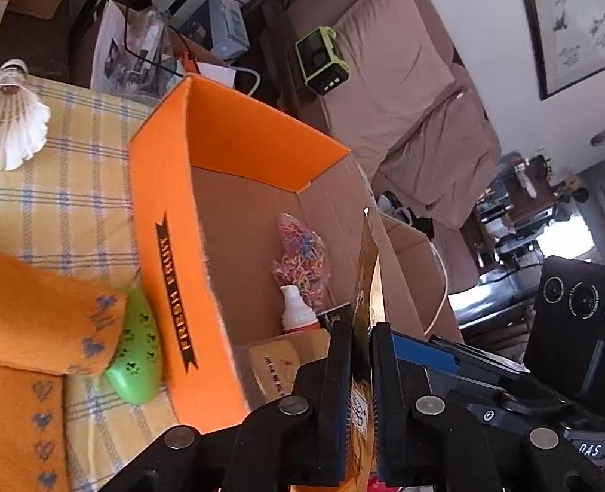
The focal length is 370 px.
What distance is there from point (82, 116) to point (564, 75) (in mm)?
2260

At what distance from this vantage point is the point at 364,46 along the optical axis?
2.621 feet

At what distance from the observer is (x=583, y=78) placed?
1.588 metres

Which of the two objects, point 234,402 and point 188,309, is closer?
point 234,402

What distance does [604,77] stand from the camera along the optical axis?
1628 mm

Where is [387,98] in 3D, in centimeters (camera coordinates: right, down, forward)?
(23.3, -42.2, 97.6)

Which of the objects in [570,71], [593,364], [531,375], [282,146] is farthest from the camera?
[570,71]

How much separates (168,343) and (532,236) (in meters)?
4.007

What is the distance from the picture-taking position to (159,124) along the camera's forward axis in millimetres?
248

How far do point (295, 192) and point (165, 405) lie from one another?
0.310 meters

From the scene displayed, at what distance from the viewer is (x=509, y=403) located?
0.419 ft

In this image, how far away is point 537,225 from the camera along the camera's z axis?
3.116 meters

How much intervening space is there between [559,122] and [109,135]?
2877 millimetres

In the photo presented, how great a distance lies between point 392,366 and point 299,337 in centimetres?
18.5

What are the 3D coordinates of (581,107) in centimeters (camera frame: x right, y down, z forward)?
(199.2, -102.3, 197.9)

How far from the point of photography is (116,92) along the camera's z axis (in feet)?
1.516

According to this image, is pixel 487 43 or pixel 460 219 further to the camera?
pixel 460 219

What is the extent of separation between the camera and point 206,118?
0.939 feet

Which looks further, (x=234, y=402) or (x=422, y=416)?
(x=234, y=402)

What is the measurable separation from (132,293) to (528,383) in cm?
25.2

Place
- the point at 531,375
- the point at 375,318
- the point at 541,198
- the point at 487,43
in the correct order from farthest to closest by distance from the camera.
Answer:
the point at 541,198 → the point at 487,43 → the point at 531,375 → the point at 375,318

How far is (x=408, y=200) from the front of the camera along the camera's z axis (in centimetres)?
154.3

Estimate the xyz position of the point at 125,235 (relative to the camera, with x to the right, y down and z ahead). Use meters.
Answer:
(-0.136, -0.007, 0.258)
